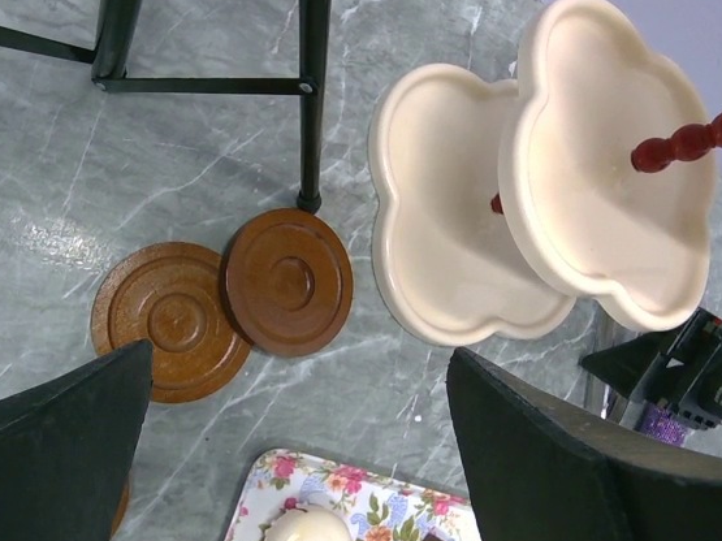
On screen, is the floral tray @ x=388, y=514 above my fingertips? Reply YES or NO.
NO

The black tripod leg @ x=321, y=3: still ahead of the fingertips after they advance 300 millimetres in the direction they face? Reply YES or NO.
NO

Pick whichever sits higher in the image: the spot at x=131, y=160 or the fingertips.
the spot at x=131, y=160

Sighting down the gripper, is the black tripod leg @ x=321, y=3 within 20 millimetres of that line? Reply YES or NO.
NO

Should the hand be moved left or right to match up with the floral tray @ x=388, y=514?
right

